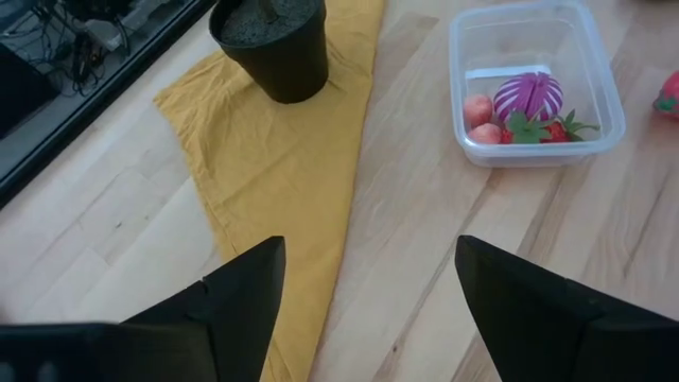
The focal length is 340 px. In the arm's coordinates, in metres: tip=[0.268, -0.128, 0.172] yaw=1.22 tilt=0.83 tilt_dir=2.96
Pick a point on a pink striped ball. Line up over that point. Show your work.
Pink striped ball: at (532, 91)
Where the gripper would land: (397, 320)
Gap right in the image ≈ 0.127 m
Gap up in the image ≈ 0.175 m
Image right, in the arm's axes = (cos(yaw), sin(yaw)) = (cos(1.22), sin(1.22)) = (0.344, 0.939)
Image up, in the arm's axes = (-sin(yaw), cos(yaw)) = (-0.939, 0.344)
Move = gap right × image right + gap up × image up = 0.127 × (0.344, 0.939) + 0.175 × (-0.939, 0.344) = (-0.121, 0.179) m
Target = tip + move = (0.268, -0.128) + (-0.121, 0.179) = (0.147, 0.051) m
Length of the move = √((-0.121)² + 0.179²) = 0.216 m
Already lined up (within 0.02 m)? 0.216 ≥ 0.02, so no
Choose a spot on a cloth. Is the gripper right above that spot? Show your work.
Cloth: at (272, 152)
Where the gripper would land: (397, 320)
Gap right in the image ≈ -0.122 m
Gap up in the image ≈ 0.175 m
Image right, in the arm's axes = (cos(yaw), sin(yaw)) = (cos(1.22), sin(1.22)) = (0.344, 0.939)
Image up, in the arm's axes = (-sin(yaw), cos(yaw)) = (-0.939, 0.344)
Move = gap right × image right + gap up × image up = -0.122 × (0.344, 0.939) + 0.175 × (-0.939, 0.344) = (-0.206, -0.054) m
Target = tip + move = (0.268, -0.128) + (-0.206, -0.054) = (0.062, -0.182) m
Length of the move = √((-0.206)² + (-0.054)²) = 0.213 m
Lined up (within 0.02 m)? 0.213 ≥ 0.02, so no
